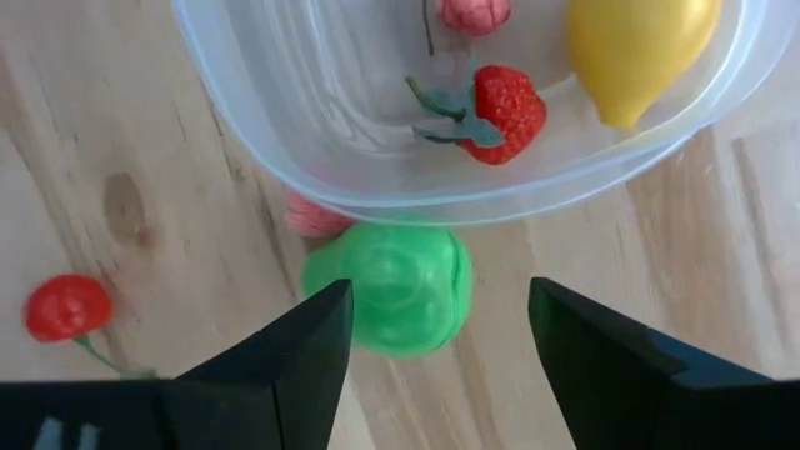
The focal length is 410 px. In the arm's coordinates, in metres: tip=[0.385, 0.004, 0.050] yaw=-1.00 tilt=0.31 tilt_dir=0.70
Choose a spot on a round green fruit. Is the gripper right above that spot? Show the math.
Round green fruit: pixel (390, 286)
Spot straight below the gripper: (446, 288)
Error right in the picture ≈ -0.016 m
Error up in the picture ≈ 0.002 m
Picture right, in the arm's axes = (cos(yaw), sin(yaw)) = (cos(-1.00), sin(-1.00)) = (0.540, -0.841)
Picture up, in the arm's axes = (-sin(yaw), cos(yaw)) = (0.841, 0.540)
Move = error right · picture right + error up · picture up = -0.016 · (0.540, -0.841) + 0.002 · (0.841, 0.540) = (-0.007, 0.015) m
Goal = tip + move = (0.385, 0.004) + (-0.007, 0.015) = (0.378, 0.019) m
Distance to move = √((-0.007)² + 0.015²) = 0.017 m
Lined up (within 0.02 m)? 0.017 < 0.02, so yes
